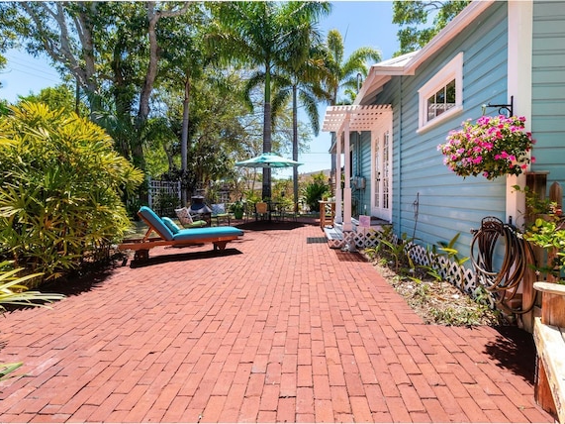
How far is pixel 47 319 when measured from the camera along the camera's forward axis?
3396 mm

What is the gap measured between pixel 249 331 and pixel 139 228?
915cm

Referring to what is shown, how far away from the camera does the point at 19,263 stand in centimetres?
431

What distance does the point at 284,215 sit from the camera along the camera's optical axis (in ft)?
50.9

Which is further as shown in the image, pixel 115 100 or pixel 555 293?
pixel 115 100

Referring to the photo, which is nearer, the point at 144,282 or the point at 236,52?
the point at 144,282

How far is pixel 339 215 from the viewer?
873 centimetres

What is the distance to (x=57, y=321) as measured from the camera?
334 cm

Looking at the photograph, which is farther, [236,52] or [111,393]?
[236,52]

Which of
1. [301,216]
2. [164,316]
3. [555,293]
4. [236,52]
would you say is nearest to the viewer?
[555,293]

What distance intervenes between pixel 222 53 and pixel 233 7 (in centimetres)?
184

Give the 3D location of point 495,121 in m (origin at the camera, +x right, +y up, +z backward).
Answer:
(2.00, 0.85, -2.83)

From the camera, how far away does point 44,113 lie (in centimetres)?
475

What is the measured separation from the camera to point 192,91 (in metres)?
17.3

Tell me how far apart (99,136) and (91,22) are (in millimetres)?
10902

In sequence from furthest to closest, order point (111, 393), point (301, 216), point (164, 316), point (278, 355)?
1. point (301, 216)
2. point (164, 316)
3. point (278, 355)
4. point (111, 393)

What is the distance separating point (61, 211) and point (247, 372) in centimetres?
368

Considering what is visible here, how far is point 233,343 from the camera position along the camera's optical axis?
277 centimetres

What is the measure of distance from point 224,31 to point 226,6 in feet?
3.03

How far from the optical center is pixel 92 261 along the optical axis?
18.0 feet

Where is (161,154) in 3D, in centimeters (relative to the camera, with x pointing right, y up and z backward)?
(-1078, 519, -2840)

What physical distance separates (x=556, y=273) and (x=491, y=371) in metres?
1.03

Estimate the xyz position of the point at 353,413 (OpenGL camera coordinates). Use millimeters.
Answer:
(431, -1211, -1852)
